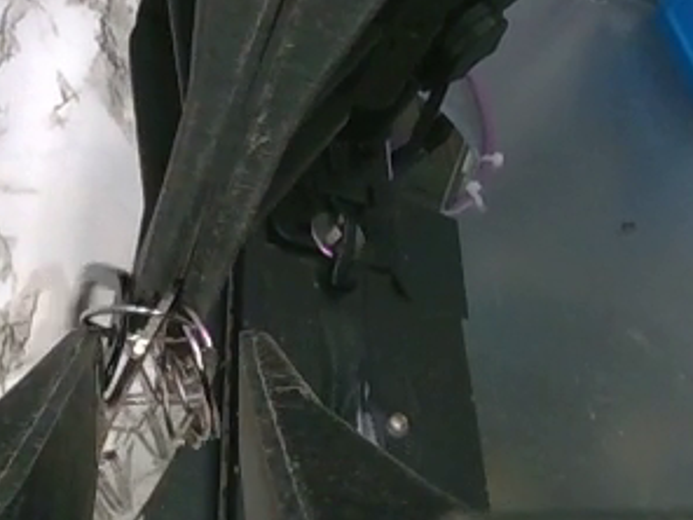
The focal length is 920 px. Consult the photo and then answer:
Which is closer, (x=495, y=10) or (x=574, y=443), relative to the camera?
(x=495, y=10)

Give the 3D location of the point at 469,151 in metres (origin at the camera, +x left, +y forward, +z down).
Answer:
(-0.071, 0.563, -0.065)

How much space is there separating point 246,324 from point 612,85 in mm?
403

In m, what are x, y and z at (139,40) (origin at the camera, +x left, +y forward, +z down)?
(0.044, 0.192, -0.047)

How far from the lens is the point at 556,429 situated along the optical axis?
474 mm

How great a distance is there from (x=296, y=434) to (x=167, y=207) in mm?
59

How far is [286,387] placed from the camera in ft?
0.383

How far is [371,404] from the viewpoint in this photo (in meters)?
0.422

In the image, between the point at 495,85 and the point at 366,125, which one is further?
the point at 495,85

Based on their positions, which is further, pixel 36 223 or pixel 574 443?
pixel 574 443

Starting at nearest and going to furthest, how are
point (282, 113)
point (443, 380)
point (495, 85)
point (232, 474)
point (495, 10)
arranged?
point (282, 113) < point (232, 474) < point (495, 10) < point (443, 380) < point (495, 85)

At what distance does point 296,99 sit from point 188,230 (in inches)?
1.08

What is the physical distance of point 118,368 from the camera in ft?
0.482

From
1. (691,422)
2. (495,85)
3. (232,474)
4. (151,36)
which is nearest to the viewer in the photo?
(151,36)

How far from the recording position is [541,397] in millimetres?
482

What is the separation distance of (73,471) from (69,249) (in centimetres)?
29.0

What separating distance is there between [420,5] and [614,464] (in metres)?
0.352

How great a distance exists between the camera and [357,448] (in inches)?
3.85

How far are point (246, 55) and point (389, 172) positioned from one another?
14.29 inches

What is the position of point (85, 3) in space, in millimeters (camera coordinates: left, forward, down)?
(138, 469, -136)

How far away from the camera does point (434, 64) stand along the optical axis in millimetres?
418

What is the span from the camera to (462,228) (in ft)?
1.715

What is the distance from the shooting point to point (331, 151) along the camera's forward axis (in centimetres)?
48.2
